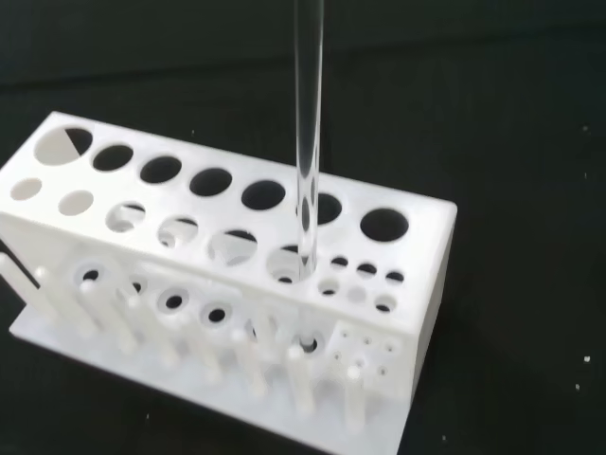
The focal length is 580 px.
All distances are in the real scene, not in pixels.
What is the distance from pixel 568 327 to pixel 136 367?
0.23 meters

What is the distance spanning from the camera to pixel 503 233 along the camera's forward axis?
1.169ft

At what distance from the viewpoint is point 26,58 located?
507 millimetres

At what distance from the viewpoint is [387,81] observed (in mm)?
450

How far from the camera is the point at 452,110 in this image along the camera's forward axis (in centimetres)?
42.5

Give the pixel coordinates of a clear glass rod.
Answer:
[309, 143]

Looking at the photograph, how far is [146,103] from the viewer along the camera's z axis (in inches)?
18.01

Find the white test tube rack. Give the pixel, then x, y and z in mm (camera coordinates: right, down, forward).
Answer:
(420, 285), at (47, 24, 237)

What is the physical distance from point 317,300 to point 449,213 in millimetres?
72

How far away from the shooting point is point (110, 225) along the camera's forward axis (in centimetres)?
27.4

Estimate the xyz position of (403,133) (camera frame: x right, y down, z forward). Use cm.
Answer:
(7.0, -6.8, 41.5)

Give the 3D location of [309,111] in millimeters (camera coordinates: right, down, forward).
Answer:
(1, -36, 179)

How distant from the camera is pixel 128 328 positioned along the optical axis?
31.1 cm

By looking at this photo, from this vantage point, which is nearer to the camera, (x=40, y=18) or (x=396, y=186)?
(x=396, y=186)

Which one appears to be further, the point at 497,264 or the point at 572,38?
the point at 572,38

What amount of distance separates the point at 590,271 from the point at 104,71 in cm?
39.6

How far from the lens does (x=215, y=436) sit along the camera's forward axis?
0.30 m

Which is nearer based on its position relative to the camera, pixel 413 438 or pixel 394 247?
pixel 394 247

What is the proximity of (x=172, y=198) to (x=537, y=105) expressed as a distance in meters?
0.28
